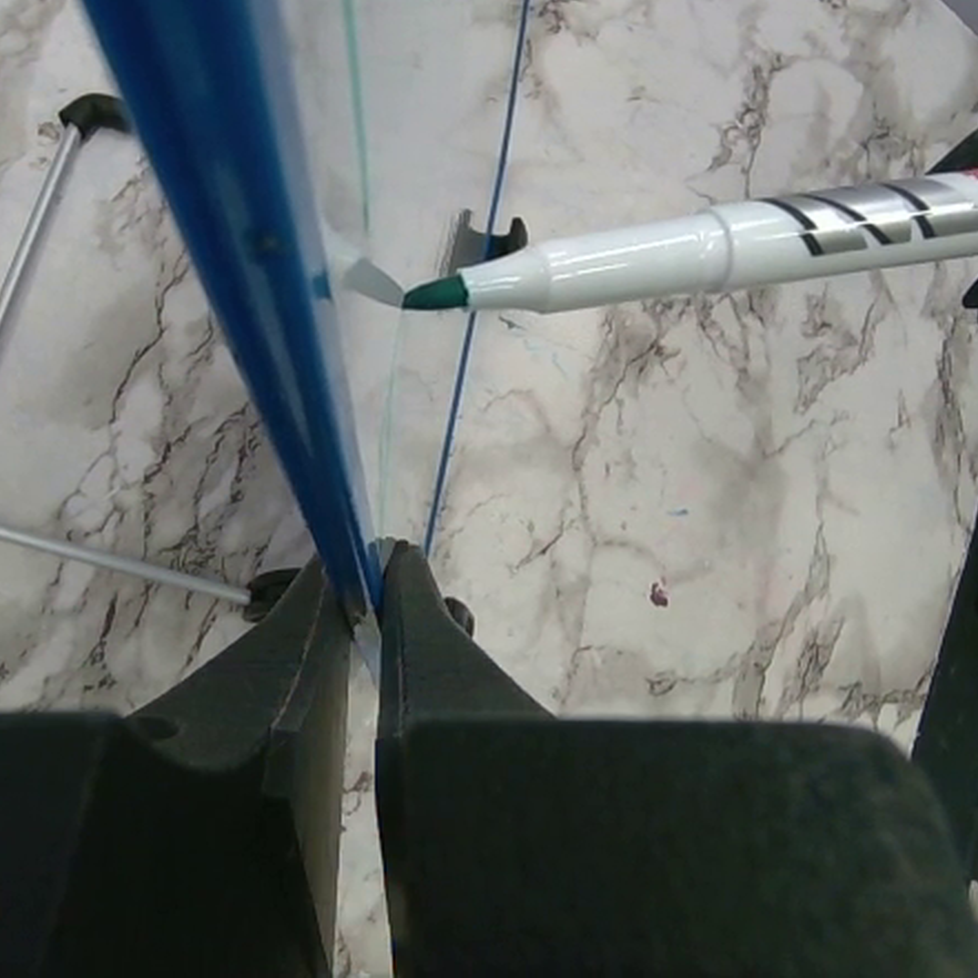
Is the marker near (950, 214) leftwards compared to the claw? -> No.
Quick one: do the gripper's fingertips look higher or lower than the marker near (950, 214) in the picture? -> Lower.
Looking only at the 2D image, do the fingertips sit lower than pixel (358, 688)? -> No.
